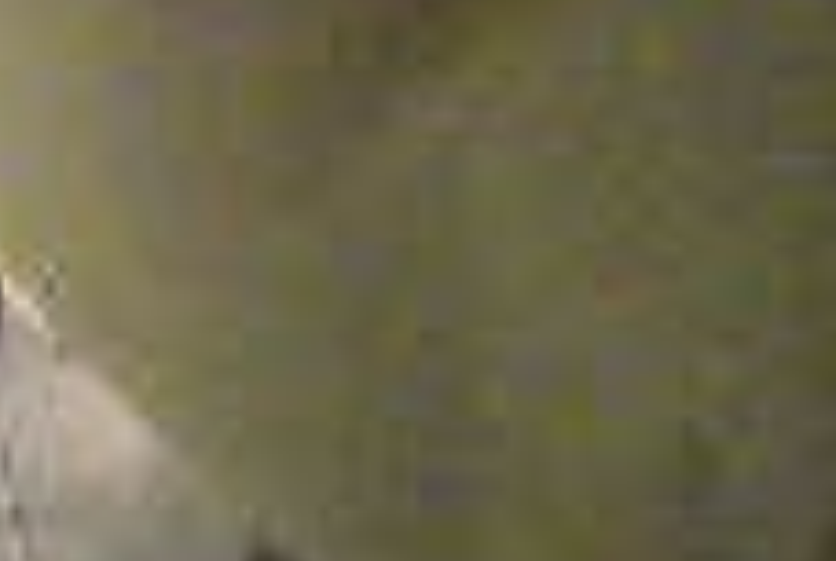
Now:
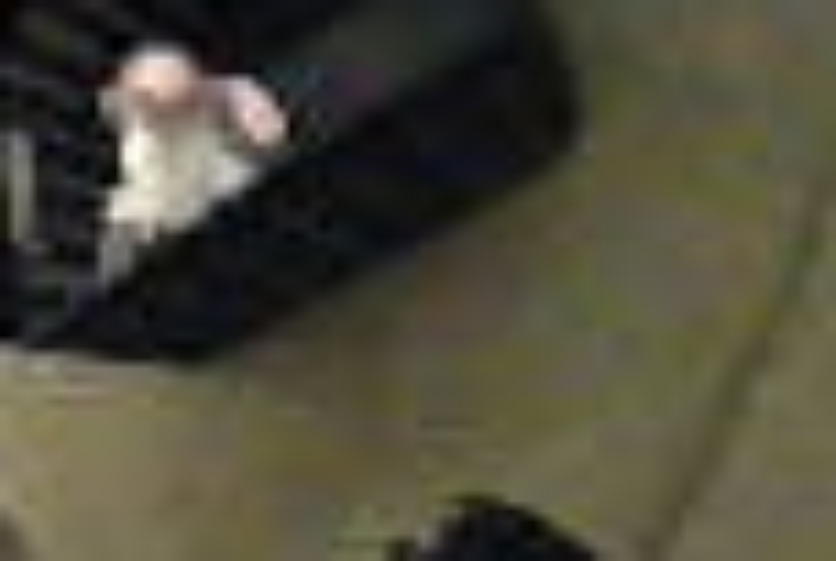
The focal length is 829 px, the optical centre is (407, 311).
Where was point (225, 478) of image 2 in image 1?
[193, 98]
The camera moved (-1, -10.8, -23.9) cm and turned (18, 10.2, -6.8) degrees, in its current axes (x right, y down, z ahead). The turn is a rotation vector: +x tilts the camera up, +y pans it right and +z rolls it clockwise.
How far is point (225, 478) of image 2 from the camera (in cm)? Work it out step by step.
In image 1: (193, 98)
Lens distortion: small
With the camera's turn undone = (193, 98) rotated by (-18, -10.2, 6.8) degrees = (49, 325)
Shift in x = 49 − 225 = -176 px
Pixels from centre = 49 − 407 = -358 px
Depth = (focal length × move right − pixels from centre × move ahead) / shift = (829 × (-1) − (-358) × (-23.9)) / (-176) = (-829 − 8556.2) / (-176) = -9385.2 / (-176) = 53.3 cm
